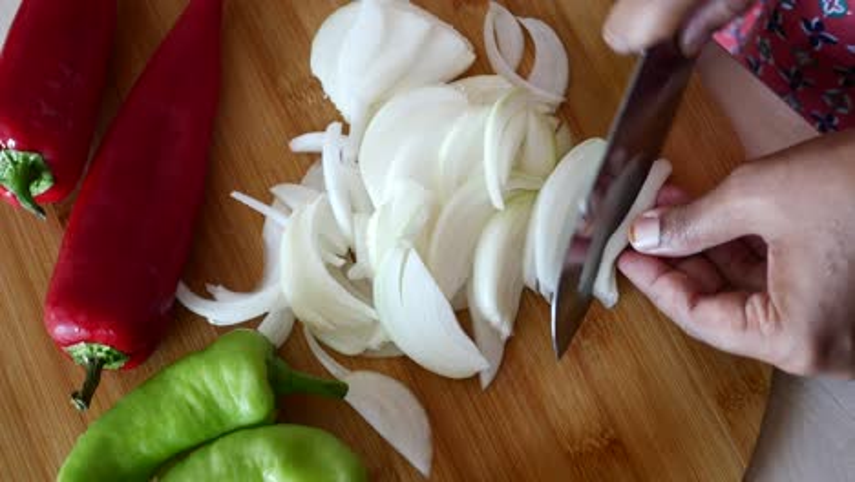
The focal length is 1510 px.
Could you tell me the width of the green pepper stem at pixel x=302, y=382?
0.8 cm
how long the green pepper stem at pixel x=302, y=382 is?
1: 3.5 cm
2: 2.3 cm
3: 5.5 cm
1
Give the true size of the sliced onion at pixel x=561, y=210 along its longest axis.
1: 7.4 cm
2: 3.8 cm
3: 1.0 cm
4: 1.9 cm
1
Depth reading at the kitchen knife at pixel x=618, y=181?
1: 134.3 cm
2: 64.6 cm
2
